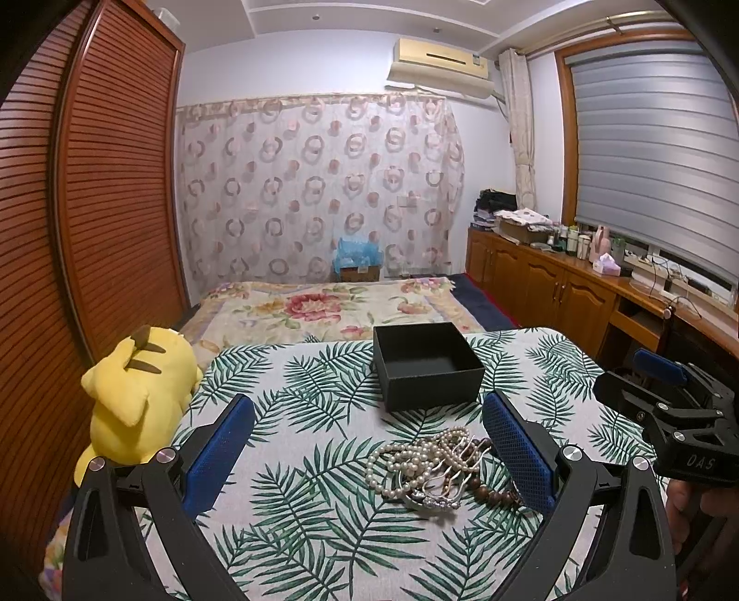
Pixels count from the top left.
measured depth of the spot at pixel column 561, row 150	1.5 m
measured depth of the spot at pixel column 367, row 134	1.9 m
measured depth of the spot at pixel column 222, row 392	0.4 m
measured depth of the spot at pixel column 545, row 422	0.3 m
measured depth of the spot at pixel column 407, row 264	2.3 m
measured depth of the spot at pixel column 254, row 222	2.0 m
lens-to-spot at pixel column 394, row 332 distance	0.4 m
